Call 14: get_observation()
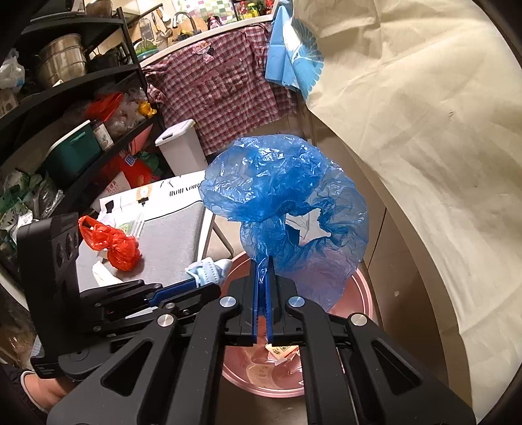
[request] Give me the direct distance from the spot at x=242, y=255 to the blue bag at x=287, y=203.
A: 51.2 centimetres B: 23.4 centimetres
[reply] B: 23.4 centimetres
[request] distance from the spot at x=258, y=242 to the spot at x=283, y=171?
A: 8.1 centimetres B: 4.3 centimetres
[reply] B: 4.3 centimetres
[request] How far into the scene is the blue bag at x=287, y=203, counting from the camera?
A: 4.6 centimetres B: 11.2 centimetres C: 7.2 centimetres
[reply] B: 11.2 centimetres
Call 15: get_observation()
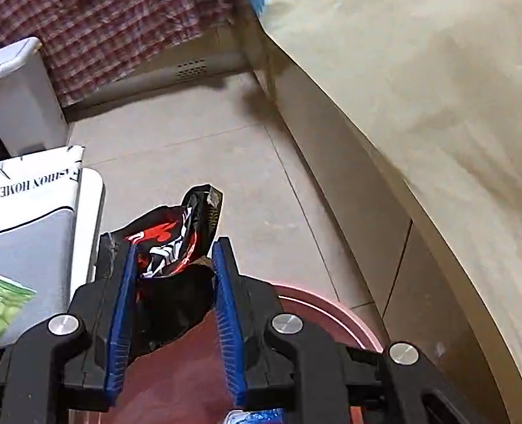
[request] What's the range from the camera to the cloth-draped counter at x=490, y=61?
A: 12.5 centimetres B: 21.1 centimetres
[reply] A: 12.5 centimetres
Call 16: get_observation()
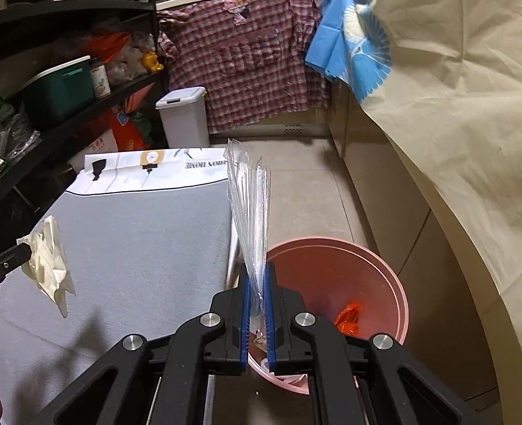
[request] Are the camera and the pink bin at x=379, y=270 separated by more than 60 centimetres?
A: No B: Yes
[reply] A: No
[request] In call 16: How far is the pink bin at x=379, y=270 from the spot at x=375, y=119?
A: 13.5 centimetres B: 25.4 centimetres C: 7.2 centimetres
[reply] B: 25.4 centimetres
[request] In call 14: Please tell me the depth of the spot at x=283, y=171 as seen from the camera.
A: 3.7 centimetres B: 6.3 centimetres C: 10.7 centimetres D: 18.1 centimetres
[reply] C: 10.7 centimetres
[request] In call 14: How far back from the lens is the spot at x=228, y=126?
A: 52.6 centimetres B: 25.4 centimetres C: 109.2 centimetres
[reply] C: 109.2 centimetres
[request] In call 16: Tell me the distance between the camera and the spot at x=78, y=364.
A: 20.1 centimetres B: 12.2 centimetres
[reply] A: 20.1 centimetres
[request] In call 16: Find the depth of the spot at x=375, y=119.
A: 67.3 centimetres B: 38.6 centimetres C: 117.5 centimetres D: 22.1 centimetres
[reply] B: 38.6 centimetres
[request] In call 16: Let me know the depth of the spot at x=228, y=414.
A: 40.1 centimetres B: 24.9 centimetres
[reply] A: 40.1 centimetres
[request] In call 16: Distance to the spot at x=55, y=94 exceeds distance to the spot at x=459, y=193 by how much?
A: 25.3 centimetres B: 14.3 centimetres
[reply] A: 25.3 centimetres
